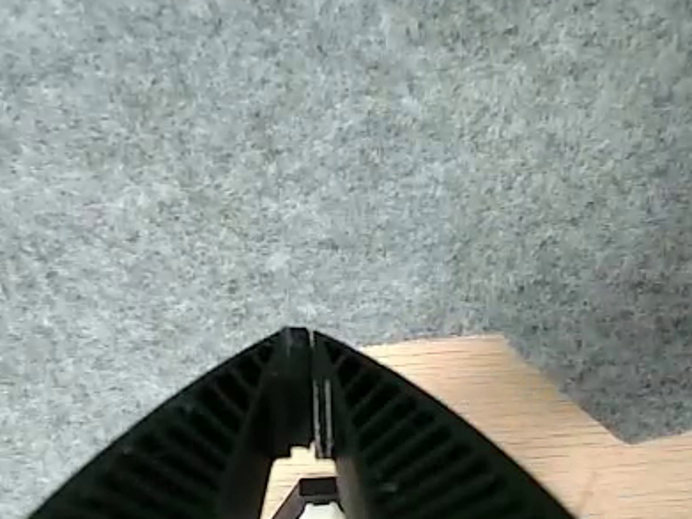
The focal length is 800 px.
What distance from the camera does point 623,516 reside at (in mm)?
335

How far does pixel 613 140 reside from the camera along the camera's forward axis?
25.0 cm

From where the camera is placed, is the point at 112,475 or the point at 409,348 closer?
the point at 112,475

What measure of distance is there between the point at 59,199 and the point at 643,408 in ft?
0.735

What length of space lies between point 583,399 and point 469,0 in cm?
16.0

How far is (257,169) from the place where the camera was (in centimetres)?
25.7

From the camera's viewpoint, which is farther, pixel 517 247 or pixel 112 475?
pixel 517 247

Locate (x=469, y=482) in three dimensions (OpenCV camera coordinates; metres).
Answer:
(0.014, 0.026, 0.095)

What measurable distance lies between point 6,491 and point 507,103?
0.262 meters

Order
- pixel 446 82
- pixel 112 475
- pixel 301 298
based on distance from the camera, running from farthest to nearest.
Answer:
pixel 301 298
pixel 446 82
pixel 112 475

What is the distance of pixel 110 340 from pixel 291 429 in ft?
0.621

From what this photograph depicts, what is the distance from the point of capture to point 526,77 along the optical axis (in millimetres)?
239

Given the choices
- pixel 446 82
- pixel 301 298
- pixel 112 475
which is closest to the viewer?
pixel 112 475

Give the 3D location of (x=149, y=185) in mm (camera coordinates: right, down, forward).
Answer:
(-64, -24, 260)

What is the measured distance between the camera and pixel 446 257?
27.7 cm

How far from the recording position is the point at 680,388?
302 mm

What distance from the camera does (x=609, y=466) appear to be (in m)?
0.322

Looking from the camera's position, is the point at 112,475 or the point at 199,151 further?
the point at 199,151

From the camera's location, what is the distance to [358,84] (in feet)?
0.787

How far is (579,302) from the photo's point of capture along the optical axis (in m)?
0.285

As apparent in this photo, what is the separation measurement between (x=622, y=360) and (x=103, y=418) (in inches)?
7.85

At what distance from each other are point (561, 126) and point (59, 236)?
0.168 metres

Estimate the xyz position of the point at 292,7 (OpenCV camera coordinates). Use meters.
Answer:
(-0.015, -0.072, 0.226)
